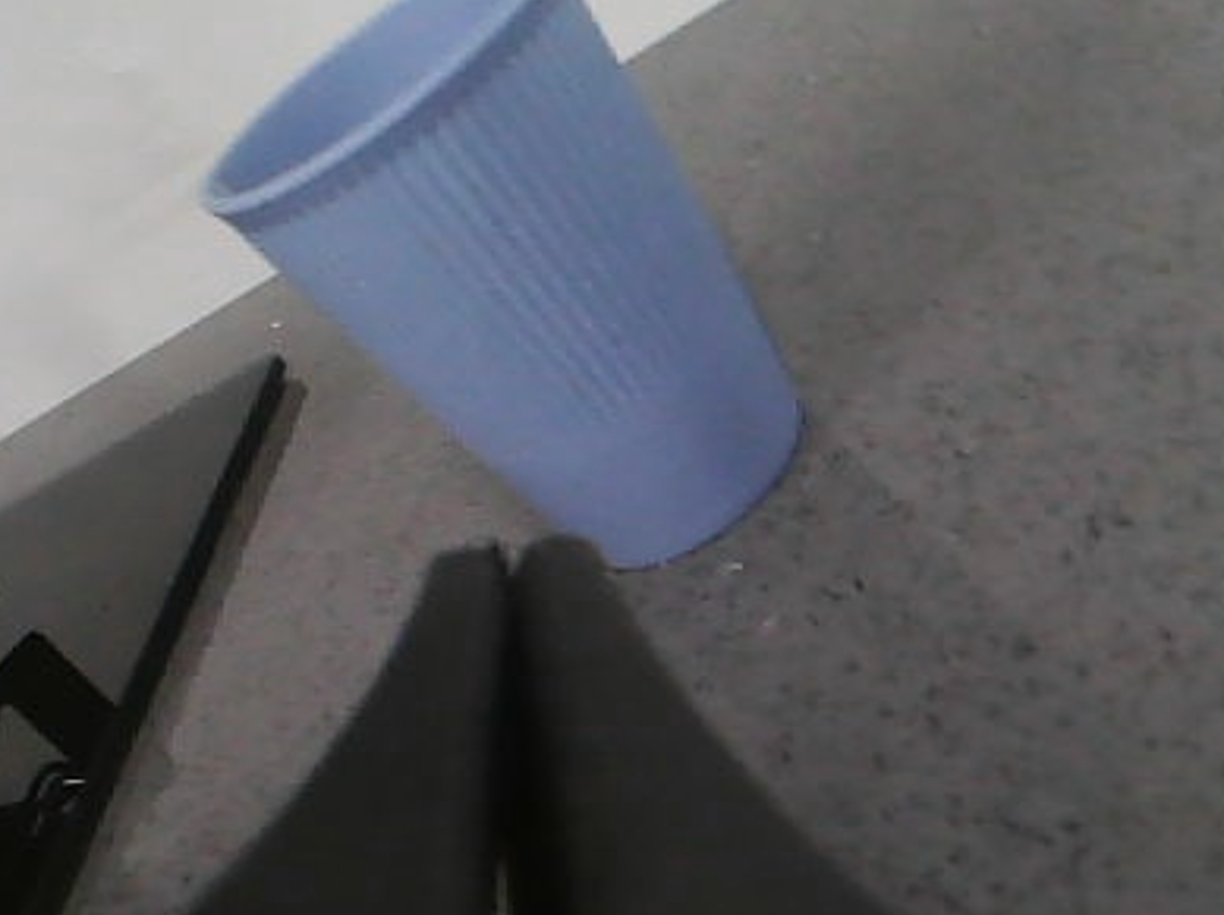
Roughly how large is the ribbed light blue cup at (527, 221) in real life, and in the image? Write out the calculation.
True size ≈ 12.5 cm
Edges: (348, 42), (778, 471)
Size in the image = √((778 - 348)² + (471 - 42)²) = 607 px
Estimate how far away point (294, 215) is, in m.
0.260
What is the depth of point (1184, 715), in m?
0.203
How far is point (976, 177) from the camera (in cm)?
34.9
